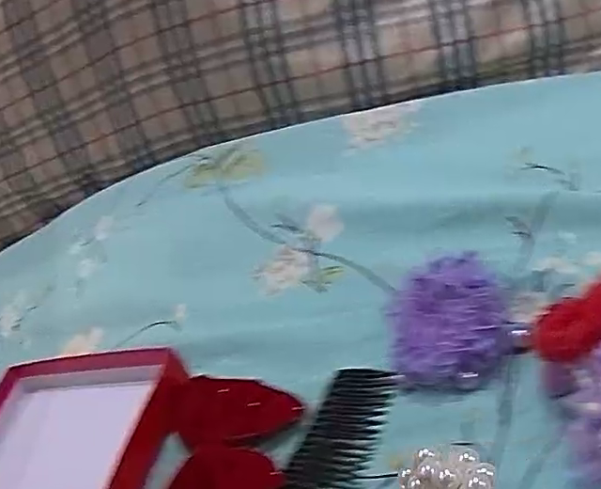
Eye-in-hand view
Prompt: Estimate depth: the spot at (504, 432). Use millimetres.
Response: ~238 millimeters

Prompt: Estimate depth: the spot at (463, 52). Use millimetres.
Response: ~467 millimeters

Prompt: Estimate depth: the spot at (114, 177). Use millimetres.
Response: ~599 millimeters

Prompt: Estimate depth: the spot at (497, 143). Use millimetres.
Response: ~399 millimeters

Prompt: Estimate depth: the spot at (497, 338). Use millimetres.
Response: ~265 millimeters

Prompt: Estimate depth: the spot at (38, 131). Use millimetres.
Response: ~574 millimeters

